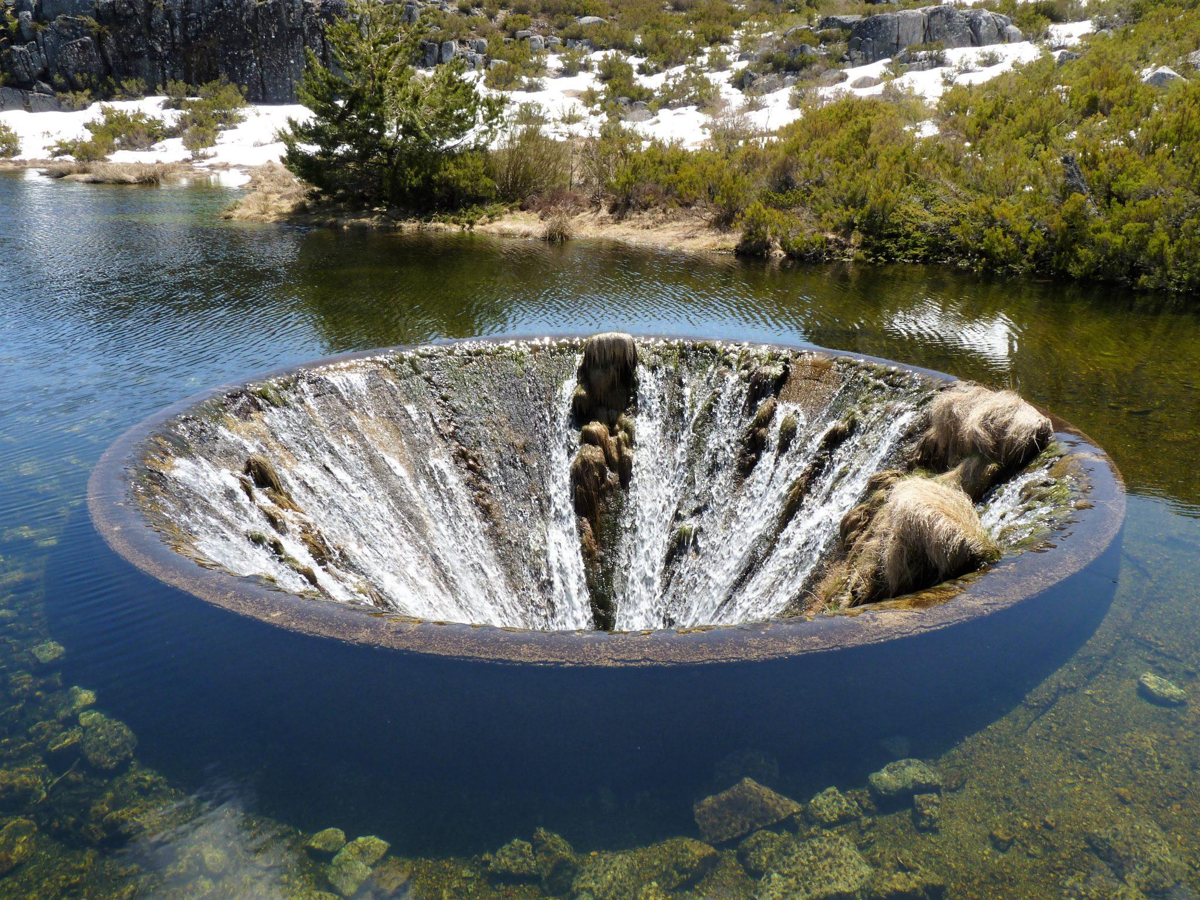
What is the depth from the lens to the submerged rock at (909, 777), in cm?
405.5
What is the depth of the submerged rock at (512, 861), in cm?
370.5
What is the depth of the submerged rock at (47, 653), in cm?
515.2
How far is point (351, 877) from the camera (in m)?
3.646
